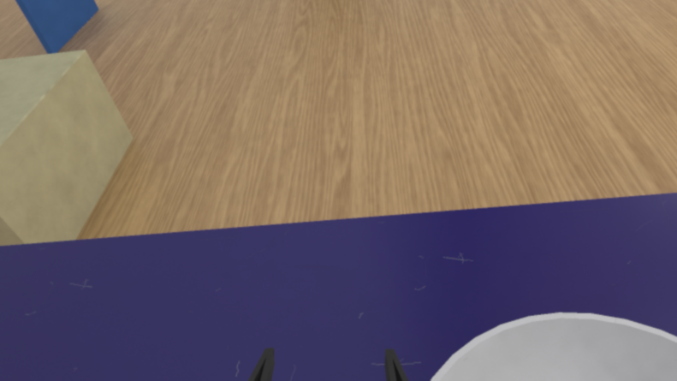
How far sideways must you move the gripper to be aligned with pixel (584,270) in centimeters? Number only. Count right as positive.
+15.9
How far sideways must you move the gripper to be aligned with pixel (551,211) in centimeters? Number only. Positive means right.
+15.6
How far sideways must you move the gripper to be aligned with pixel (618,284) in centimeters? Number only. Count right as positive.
+17.5
